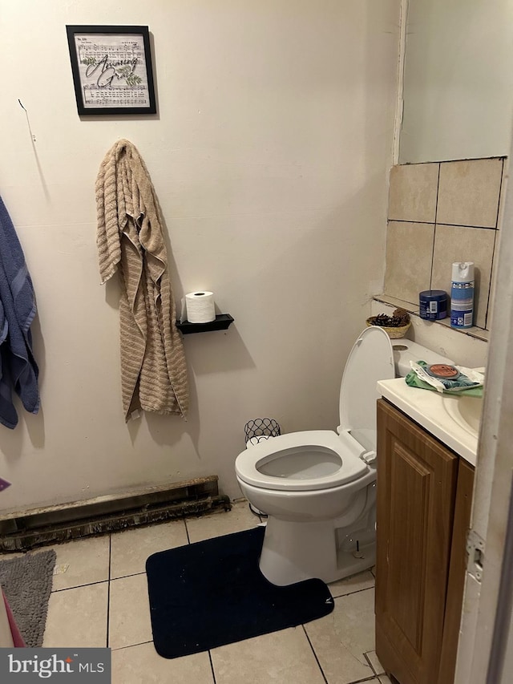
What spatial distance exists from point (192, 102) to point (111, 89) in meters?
0.28

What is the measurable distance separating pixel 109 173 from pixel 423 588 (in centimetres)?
156

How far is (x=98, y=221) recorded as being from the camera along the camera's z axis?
1736mm

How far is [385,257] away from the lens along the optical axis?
6.79 ft

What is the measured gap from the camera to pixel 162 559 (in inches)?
74.8

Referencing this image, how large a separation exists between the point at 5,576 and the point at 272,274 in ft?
5.04

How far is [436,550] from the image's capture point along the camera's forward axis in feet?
3.51

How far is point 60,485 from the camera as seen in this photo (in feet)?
6.67

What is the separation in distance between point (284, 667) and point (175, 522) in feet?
2.62

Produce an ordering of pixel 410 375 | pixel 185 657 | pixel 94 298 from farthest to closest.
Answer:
pixel 94 298, pixel 185 657, pixel 410 375

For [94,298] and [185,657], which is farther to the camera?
[94,298]

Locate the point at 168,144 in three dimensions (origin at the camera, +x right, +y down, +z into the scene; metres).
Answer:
(-0.32, -0.71, 1.76)

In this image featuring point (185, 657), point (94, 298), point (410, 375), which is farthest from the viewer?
point (94, 298)

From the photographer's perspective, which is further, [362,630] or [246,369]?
[246,369]

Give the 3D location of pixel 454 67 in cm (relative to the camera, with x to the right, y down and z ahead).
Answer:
(68, -94, 168)

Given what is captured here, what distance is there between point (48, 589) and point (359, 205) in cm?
188

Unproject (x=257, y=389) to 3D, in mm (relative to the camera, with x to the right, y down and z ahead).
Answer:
(5, 205, 2121)

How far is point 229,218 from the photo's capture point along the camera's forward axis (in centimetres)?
189

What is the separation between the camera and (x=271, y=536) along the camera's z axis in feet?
5.74

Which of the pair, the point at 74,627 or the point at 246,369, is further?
the point at 246,369

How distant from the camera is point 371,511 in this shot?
179 centimetres

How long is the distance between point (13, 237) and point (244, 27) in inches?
42.9

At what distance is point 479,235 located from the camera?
5.06ft
